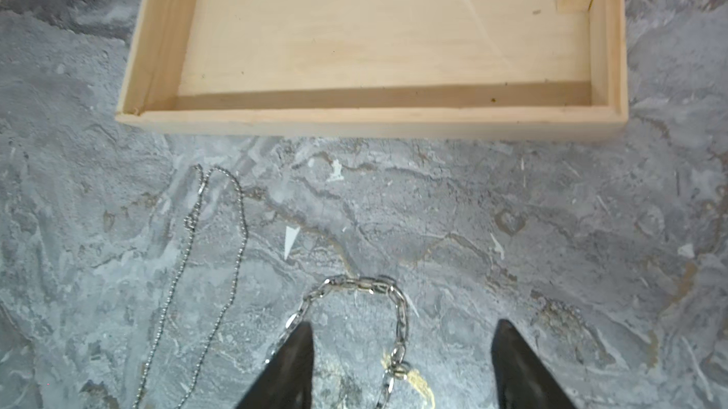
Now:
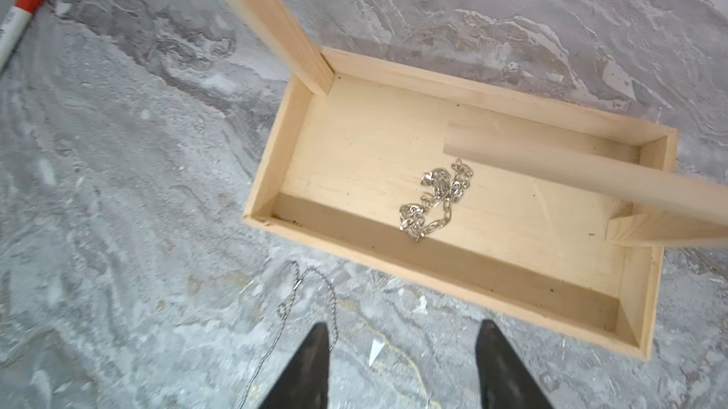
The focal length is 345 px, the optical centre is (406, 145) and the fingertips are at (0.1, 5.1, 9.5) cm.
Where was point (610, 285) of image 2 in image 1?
[574, 68]
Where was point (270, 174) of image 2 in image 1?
[147, 68]
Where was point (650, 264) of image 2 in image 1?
out of view
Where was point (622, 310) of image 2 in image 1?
[595, 91]
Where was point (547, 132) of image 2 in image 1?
out of view
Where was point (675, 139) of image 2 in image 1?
out of view
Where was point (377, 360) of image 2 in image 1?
[293, 250]
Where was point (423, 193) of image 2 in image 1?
[321, 41]
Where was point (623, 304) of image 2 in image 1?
[593, 81]
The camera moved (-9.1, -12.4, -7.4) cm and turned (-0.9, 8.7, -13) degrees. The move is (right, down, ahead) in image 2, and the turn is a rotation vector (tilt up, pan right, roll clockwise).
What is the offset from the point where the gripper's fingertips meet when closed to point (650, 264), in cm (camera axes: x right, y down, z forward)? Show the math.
In image 1: out of view, so can't triangulate
Depth: about 23.6 cm
Right of the camera: about 16.8 cm
Down from the camera: about 7.7 cm
Offset = (right, down, depth) - fingertips = (16.8, 7.7, 23.6) - (0.1, 5.1, 9.5) = (16.7, 2.6, 14.1) cm
Would the fingertips close on that exact spot? no
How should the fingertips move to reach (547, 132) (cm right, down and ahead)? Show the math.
In image 1: out of view, so can't triangulate
Depth: about 29.9 cm
Right of the camera = (x - centre x) * depth / focal length = (547 - 406) * 29.9 / 345 = 12.2 cm
Down from the camera = (y - centre y) * depth / focal length = (132 - 145) * 29.9 / 345 = -1.1 cm
Offset = (right, down, depth) - fingertips = (12.2, -1.1, 29.9) - (0.1, 5.1, 9.5) = (12.1, -6.2, 20.4) cm
Would the fingertips close on that exact spot? no
